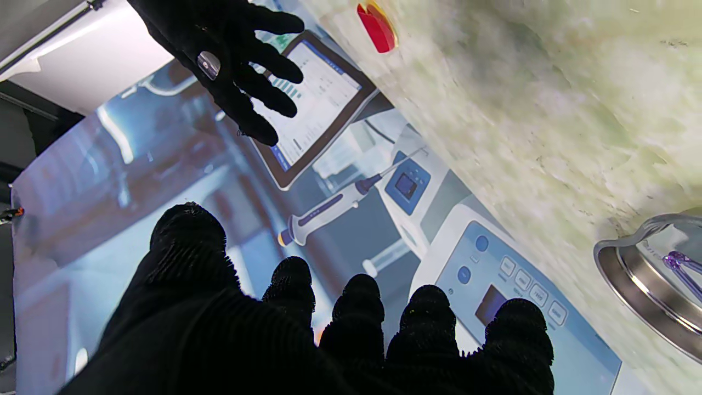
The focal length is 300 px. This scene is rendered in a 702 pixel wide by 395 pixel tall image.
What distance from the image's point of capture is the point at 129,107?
1064 millimetres

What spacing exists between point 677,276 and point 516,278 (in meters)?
0.369

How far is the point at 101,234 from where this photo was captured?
90.5cm

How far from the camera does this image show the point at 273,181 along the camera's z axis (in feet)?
2.677

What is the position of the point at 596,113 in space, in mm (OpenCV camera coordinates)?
(166, -55, 198)

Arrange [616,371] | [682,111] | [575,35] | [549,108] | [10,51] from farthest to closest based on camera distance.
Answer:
[10,51]
[616,371]
[549,108]
[575,35]
[682,111]

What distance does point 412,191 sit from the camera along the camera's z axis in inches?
27.54

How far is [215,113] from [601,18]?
996 millimetres

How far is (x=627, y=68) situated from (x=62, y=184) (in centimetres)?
141.4

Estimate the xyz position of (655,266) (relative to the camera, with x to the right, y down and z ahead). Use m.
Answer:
(0.254, 0.058, 0.244)

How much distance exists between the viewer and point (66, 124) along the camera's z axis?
3.291 m

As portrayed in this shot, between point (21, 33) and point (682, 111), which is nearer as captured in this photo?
point (682, 111)

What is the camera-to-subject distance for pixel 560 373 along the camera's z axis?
1.653ft

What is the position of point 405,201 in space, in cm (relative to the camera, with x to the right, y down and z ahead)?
(13.3, 1.1, 69.6)

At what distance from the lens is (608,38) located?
0.158 m

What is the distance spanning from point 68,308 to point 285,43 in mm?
1021

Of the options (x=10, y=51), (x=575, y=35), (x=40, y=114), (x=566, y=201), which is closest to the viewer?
(x=575, y=35)

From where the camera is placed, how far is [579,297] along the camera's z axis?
0.452 m

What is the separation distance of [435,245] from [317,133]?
1.417 feet

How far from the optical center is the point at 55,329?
0.817m

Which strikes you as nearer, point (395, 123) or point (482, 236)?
point (482, 236)

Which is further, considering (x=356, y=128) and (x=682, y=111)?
(x=356, y=128)

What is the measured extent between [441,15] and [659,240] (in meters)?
0.260
